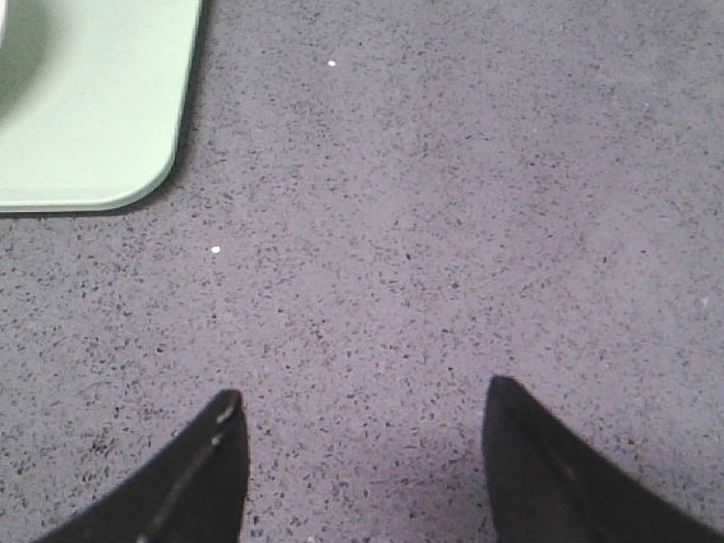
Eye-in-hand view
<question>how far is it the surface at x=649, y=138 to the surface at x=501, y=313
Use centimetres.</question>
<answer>approximately 14.1 cm</answer>
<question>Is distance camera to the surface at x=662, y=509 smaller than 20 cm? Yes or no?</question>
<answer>yes</answer>
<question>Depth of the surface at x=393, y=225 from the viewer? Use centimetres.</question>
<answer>approximately 31.6 cm</answer>
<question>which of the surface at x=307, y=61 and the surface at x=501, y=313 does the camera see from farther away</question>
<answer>the surface at x=307, y=61</answer>
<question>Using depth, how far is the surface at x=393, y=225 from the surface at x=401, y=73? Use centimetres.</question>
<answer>approximately 11.1 cm</answer>
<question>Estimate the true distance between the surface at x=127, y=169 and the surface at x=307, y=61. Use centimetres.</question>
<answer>approximately 12.6 cm</answer>
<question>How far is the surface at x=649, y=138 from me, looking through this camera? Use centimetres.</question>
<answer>approximately 34.4 cm</answer>
